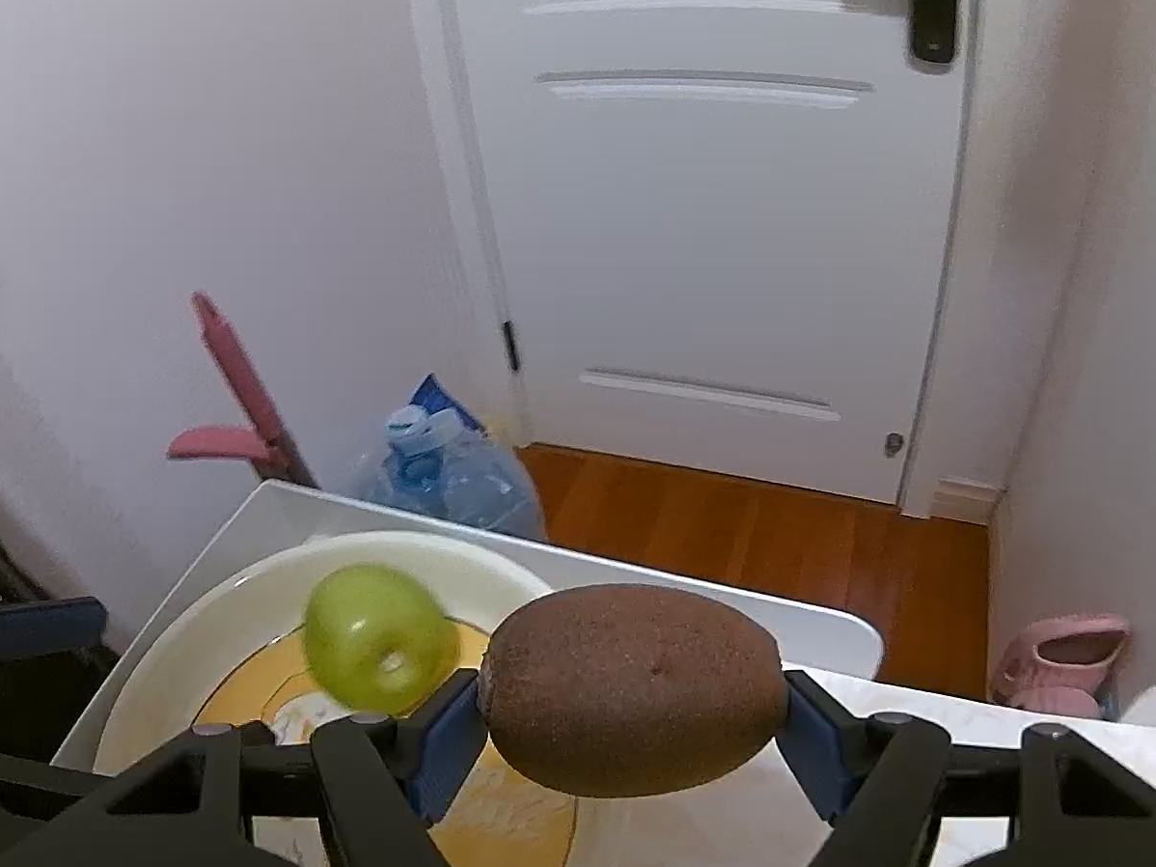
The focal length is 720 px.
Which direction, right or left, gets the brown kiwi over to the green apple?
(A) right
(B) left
(B)
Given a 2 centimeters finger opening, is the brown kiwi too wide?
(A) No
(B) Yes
(B)
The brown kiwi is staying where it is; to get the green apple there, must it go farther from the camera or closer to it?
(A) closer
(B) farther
(A)
